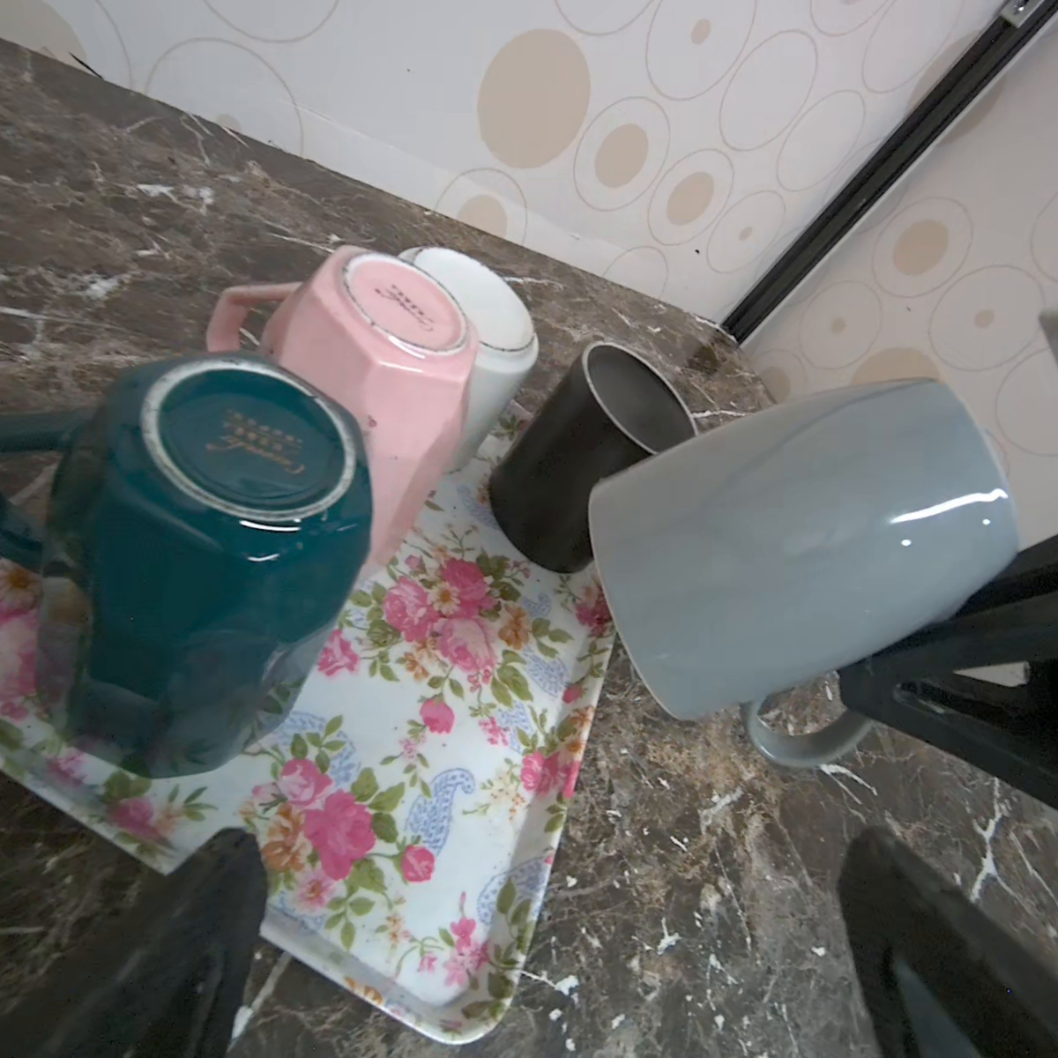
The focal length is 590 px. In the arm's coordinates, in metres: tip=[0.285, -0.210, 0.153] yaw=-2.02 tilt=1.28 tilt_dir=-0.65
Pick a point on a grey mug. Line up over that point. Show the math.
Grey mug: at (813, 531)
Going straight down, the gripper lands at: (282, 995)
Error right in the image ≈ 0.065 m
Error up in the image ≈ 0.078 m
Image right, in the arm's axes = (cos(yaw), sin(yaw)) = (cos(-2.02), sin(-2.02)) = (-0.434, -0.901)
Image up, in the arm's axes = (-sin(yaw), cos(yaw)) = (0.901, -0.434)
Move = error right × image right + error up × image up = 0.065 × (-0.434, -0.901) + 0.078 × (0.901, -0.434) = (0.042, -0.092) m
New position = tip + move = (0.285, -0.210) + (0.042, -0.092) = (0.327, -0.302) m
Distance to move = √(0.042² + (-0.092)²) = 0.101 m
Already lined up (within 0.02 m)? 0.101 ≥ 0.02, so no
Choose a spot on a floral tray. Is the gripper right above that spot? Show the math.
Floral tray: at (401, 799)
Going straight down, the gripper lands at: (282, 995)
Error right in the image ≈ 0.026 m
Error up in the image ≈ 0.058 m
Image right, in the arm's axes = (cos(yaw), sin(yaw)) = (cos(-2.02), sin(-2.02)) = (-0.434, -0.901)
Image up, in the arm's axes = (-sin(yaw), cos(yaw)) = (0.901, -0.434)
Move = error right × image right + error up × image up = 0.026 × (-0.434, -0.901) + 0.058 × (0.901, -0.434) = (0.041, -0.049) m
New position = tip + move = (0.285, -0.210) + (0.041, -0.049) = (0.326, -0.259) m
Distance to move = √(0.041² + (-0.049)²) = 0.064 m
Lined up (within 0.02 m)? 0.064 ≥ 0.02, so no
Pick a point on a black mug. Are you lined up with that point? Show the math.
Black mug: at (613, 416)
Going straight down, the gripper lands at: (282, 995)
Error right in the image ≈ 0.066 m
Error up in the image ≈ 0.200 m
Image right, in the arm's axes = (cos(yaw), sin(yaw)) = (cos(-2.02), sin(-2.02)) = (-0.434, -0.901)
Image up, in the arm's axes = (-sin(yaw), cos(yaw)) = (0.901, -0.434)
Move = error right × image right + error up × image up = 0.066 × (-0.434, -0.901) + 0.200 × (0.901, -0.434) = (0.152, -0.146) m
New position = tip + move = (0.285, -0.210) + (0.152, -0.146) = (0.437, -0.356) m
Distance to move = √(0.152² + (-0.146)²) = 0.211 m
Lined up (within 0.02 m)? 0.211 ≥ 0.02, so no
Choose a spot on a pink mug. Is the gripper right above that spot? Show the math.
Pink mug: at (372, 332)
Going straight down, the gripper lands at: (282, 995)
Error right in the image ≈ -0.048 m, ignoring height (the point only appears right of the landing spot because of the viewpoint)
Error up in the image ≈ 0.146 m
Image right, in the arm's axes = (cos(yaw), sin(yaw)) = (cos(-2.02), sin(-2.02)) = (-0.434, -0.901)
Image up, in the arm's axes = (-sin(yaw), cos(yaw)) = (0.901, -0.434)
Move = error right × image right + error up × image up = -0.048 × (-0.434, -0.901) + 0.146 × (0.901, -0.434) = (0.152, -0.020) m
New position = tip + move = (0.285, -0.210) + (0.152, -0.020) = (0.437, -0.230) m
Distance to move = √(0.152² + (-0.020)²) = 0.153 m
Lined up (within 0.02 m)? 0.153 ≥ 0.02, so no
